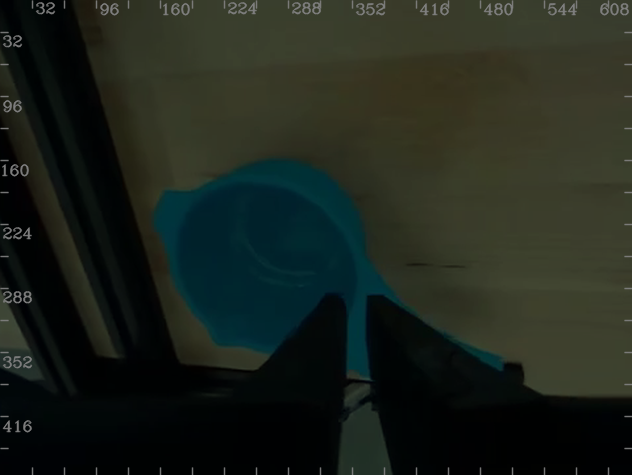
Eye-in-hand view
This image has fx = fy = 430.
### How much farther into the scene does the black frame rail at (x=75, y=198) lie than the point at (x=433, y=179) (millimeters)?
Close to 29 millimetres.

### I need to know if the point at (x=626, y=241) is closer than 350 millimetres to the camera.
yes

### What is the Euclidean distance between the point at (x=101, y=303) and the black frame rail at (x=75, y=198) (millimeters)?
About 58 millimetres apart.

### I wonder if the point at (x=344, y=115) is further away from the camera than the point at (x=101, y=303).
no

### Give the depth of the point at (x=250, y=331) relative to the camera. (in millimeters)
Roughly 170 millimetres.

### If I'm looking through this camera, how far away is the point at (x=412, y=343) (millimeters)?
Roughly 76 millimetres from the viewpoint.

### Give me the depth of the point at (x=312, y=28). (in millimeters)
Estimated at 154 millimetres.

